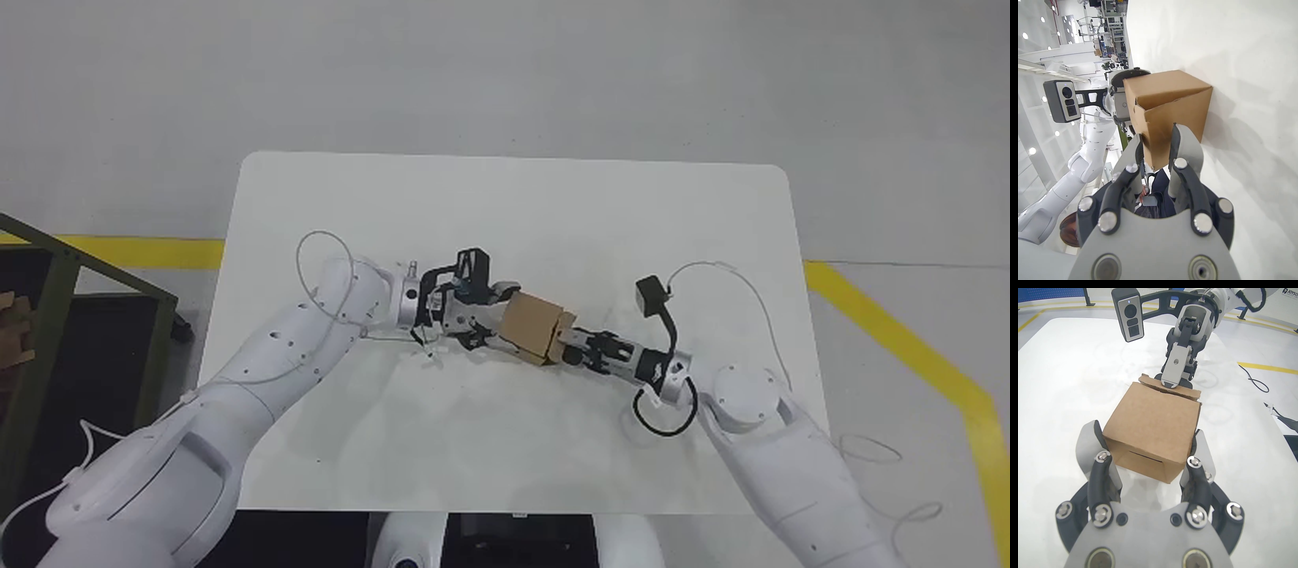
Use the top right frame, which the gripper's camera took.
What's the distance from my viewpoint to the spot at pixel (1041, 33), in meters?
The depth is 3.982 m.
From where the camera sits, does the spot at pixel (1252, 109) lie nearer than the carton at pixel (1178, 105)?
Yes
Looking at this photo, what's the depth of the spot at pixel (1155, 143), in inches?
The camera is 4.9 in from the spot at pixel (1155, 143).
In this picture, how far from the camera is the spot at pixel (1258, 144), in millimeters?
Its depth is about 85 mm.
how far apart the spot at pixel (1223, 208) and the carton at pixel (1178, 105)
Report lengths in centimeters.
It's about 8.3 cm.
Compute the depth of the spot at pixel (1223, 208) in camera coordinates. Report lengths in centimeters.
It's roughly 6.5 cm from the lens.
